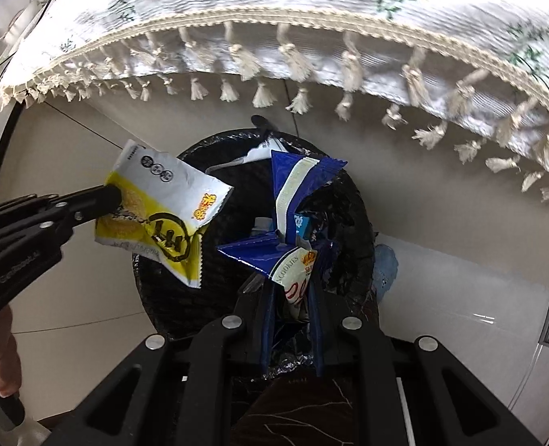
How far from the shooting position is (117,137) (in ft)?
1.528

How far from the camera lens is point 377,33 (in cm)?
7.2

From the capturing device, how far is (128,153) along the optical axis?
14.9cm

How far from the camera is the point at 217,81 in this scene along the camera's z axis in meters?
0.173

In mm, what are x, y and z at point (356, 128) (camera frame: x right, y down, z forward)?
(75, -87, 208)

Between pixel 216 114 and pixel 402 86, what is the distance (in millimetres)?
240

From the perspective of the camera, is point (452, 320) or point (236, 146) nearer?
point (236, 146)

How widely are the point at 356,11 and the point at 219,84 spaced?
0.459ft

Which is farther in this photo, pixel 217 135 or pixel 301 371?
pixel 217 135

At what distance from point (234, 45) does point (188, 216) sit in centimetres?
11.7

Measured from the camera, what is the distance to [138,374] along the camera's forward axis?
0.053 metres

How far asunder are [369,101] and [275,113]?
0.112m

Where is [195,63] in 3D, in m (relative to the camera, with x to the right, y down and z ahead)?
(-0.057, -0.109, 0.140)

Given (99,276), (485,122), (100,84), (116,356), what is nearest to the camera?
(485,122)

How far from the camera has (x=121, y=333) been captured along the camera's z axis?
655 mm

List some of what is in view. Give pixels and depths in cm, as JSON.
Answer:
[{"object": "crumpled blue cookie wrapper", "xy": [288, 197], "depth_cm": 11.3}, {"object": "bin", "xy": [159, 290], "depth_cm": 29.1}]

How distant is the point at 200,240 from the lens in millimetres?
176

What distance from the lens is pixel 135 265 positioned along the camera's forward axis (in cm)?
27.7
